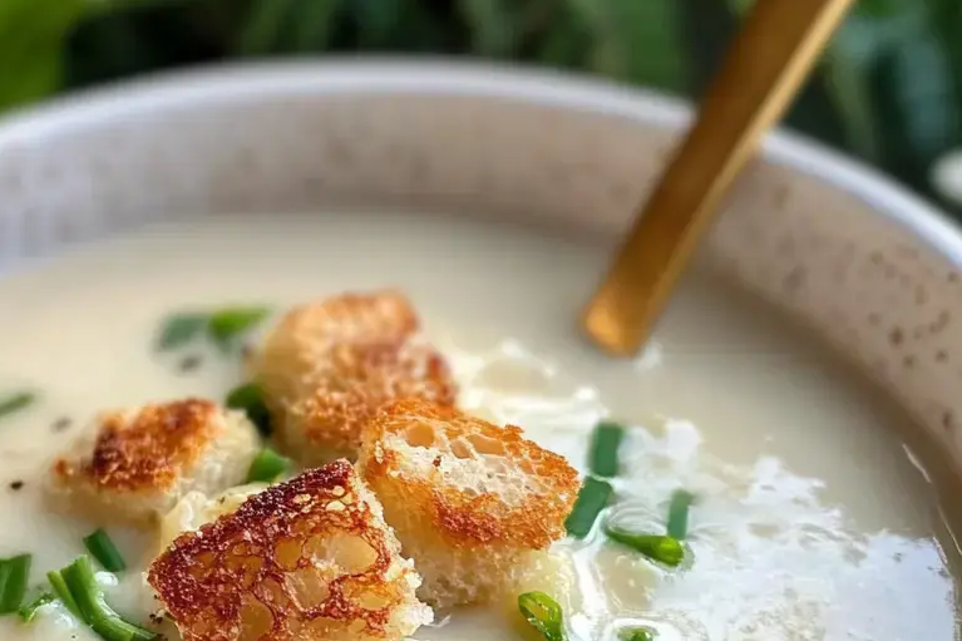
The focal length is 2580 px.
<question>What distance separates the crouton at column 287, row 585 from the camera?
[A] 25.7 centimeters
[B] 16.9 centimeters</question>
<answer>A</answer>
